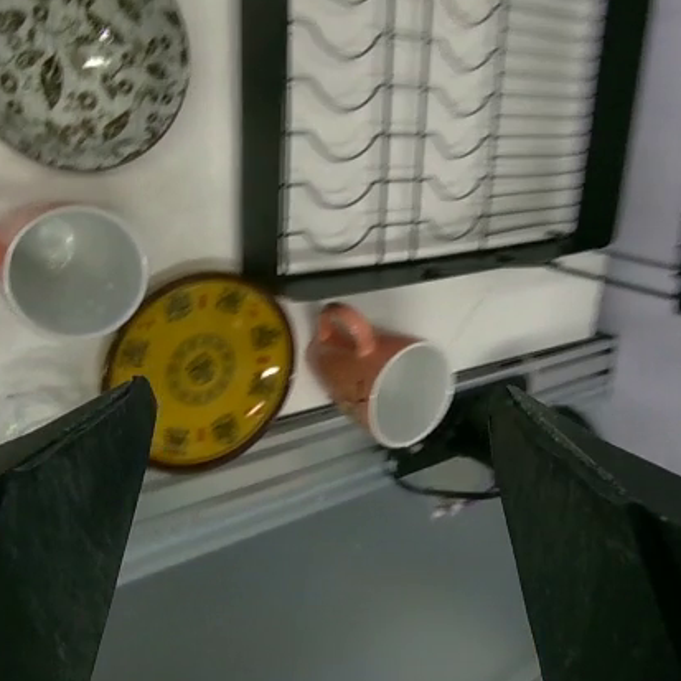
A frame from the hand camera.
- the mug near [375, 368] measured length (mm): 117
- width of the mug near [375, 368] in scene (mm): 69
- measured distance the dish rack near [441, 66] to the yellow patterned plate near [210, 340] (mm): 281
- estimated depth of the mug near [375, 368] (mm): 450
